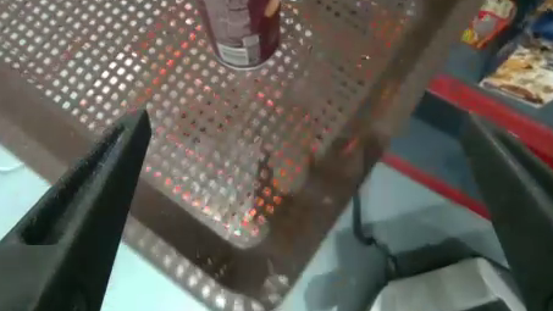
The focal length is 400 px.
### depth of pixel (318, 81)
Maybe 0.381 meters.

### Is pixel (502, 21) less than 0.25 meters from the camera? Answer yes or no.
no

